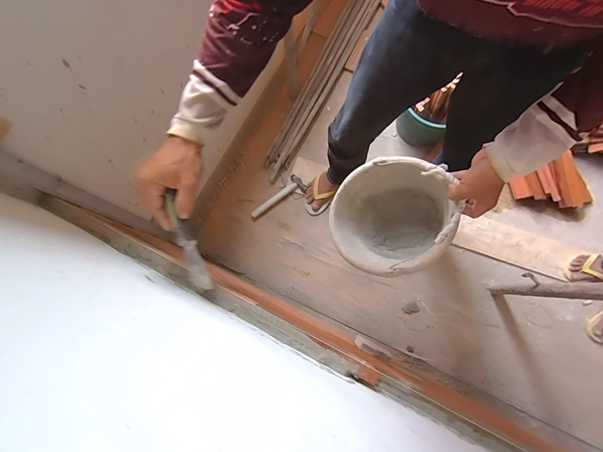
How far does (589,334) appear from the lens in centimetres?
105.2

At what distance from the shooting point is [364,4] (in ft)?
4.480

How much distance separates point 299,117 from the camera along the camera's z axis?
123.8cm

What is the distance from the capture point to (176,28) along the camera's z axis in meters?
0.690

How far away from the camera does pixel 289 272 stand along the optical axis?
1.132 metres

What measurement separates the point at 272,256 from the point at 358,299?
375 mm

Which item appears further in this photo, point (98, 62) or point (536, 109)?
point (98, 62)

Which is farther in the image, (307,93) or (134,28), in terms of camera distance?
(307,93)

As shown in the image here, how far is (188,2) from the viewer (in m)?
0.697

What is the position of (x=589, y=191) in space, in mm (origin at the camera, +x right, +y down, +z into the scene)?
(1170, -138, 1150)

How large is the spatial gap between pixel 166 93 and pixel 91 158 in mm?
249

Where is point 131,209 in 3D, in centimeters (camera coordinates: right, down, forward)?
(-45.4, -4.5, 75.7)

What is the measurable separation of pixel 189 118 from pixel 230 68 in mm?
88

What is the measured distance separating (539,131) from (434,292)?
84.3 cm

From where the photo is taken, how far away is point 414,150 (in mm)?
1221

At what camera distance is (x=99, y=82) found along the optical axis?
22.37 inches

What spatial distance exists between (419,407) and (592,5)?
58.8 cm

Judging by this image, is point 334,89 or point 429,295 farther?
point 334,89

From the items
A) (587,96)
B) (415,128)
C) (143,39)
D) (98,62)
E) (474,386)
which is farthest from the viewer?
(415,128)

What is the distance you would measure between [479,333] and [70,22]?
1422mm

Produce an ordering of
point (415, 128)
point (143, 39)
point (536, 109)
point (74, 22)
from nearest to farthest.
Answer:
point (536, 109) < point (74, 22) < point (143, 39) < point (415, 128)

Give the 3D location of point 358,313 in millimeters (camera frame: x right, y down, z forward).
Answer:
(218, 332, 1076)

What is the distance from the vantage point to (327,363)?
0.471 meters
